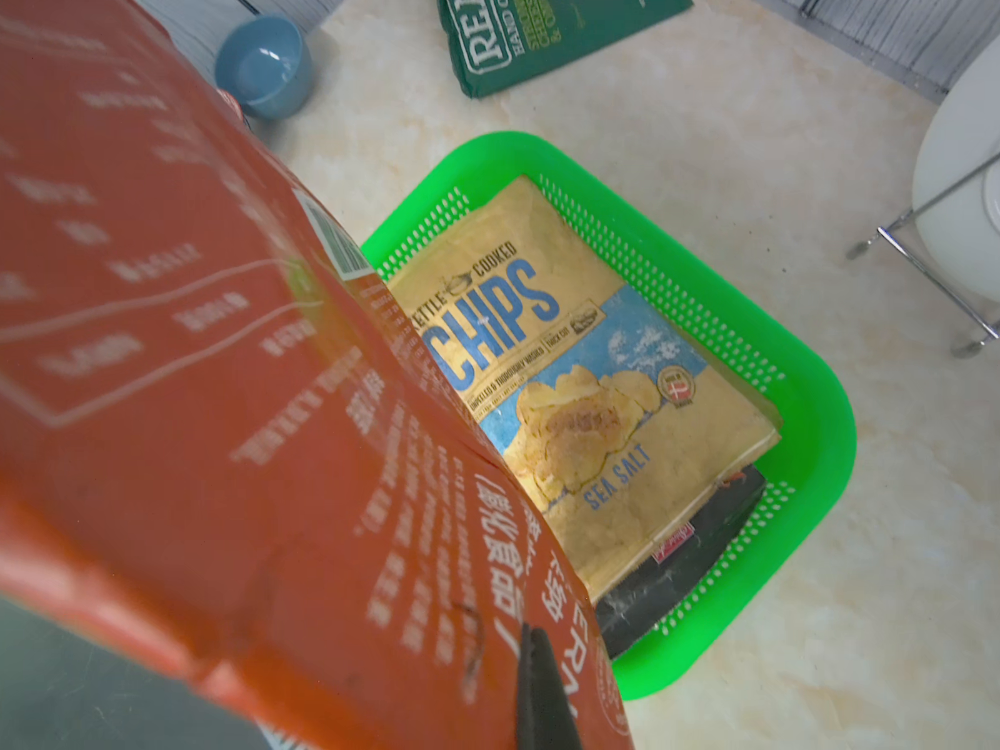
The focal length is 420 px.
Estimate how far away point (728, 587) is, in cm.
26.9
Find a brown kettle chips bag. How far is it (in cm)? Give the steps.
Position in the image: (618, 425)
Edge pixels: (443, 233), (687, 518)
Size in pixels = √((687 − 443)² + (518 − 233)²) = 375 px
True size ≈ 28.2 cm
Distance from the camera = focal length × true size ÷ size in pixels = 420 × 28.2 ÷ 375 = 31.6 cm
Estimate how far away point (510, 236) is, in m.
0.341
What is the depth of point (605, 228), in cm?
34.0
